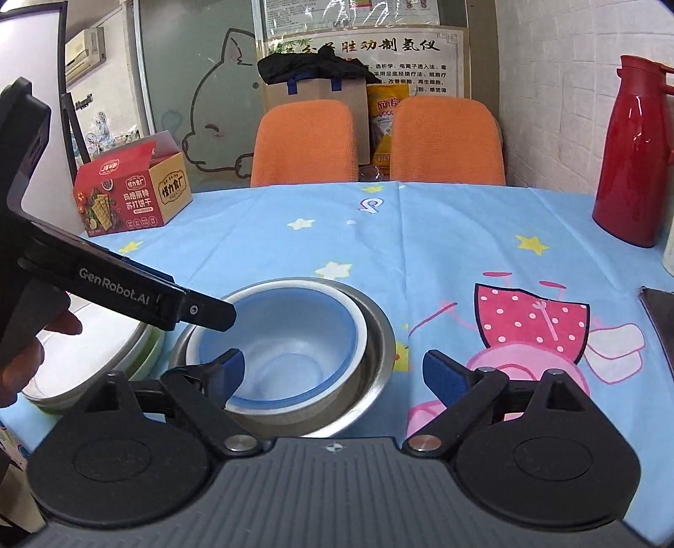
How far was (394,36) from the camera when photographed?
41.11 inches

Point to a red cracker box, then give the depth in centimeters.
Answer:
[131, 190], 45.4 centimeters

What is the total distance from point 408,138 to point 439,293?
2.491ft

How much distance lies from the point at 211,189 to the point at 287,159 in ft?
2.934

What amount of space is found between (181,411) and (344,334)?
0.119 m

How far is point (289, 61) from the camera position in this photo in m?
1.058

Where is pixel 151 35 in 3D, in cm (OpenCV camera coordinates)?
(-104.5, -135.5, 115.4)

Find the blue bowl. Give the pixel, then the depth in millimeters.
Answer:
(295, 321), 202 millimeters

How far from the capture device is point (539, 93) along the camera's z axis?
0.720 meters

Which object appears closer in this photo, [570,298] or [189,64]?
[570,298]

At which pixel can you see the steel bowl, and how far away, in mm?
(375,333), 163 mm

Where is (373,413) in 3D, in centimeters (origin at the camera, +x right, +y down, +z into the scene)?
(2.4, 8.8, 18.6)

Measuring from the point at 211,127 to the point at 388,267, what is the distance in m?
1.551

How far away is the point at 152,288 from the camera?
5.10 inches

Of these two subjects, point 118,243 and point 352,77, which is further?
point 352,77

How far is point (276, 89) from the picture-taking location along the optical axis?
1.111m

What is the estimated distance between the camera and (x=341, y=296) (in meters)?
0.179

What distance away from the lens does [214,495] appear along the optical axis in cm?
4.0

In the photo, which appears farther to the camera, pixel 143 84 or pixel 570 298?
pixel 143 84

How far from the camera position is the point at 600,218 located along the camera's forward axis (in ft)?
1.204
